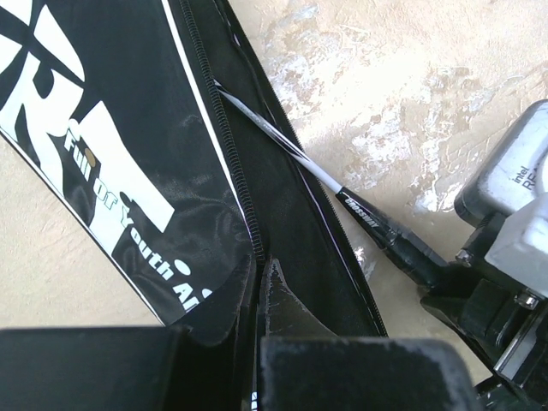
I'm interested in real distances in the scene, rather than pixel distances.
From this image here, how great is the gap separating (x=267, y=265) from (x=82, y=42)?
0.17 meters

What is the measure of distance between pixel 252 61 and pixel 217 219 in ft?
0.48

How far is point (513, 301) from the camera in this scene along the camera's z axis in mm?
127

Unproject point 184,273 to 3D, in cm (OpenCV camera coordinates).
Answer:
(-5.7, 3.9, 19.9)

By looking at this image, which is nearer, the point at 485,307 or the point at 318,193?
the point at 485,307

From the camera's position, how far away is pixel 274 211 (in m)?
0.23

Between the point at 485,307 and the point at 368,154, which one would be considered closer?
the point at 485,307

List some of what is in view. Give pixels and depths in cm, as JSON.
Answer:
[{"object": "bag", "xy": [110, 154], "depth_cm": 20.3}]

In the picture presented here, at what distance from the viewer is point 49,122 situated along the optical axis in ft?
0.72

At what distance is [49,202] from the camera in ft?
0.89

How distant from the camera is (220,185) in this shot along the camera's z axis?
16.1 cm

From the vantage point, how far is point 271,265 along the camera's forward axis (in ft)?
0.42

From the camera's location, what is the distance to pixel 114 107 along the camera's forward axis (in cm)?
19.2

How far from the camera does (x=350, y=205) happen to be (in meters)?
0.23

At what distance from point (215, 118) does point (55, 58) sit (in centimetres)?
12.9

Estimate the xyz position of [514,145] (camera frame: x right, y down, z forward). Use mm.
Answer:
(68, -18, 96)

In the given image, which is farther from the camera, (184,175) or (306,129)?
(306,129)

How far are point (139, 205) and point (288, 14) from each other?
0.18 metres
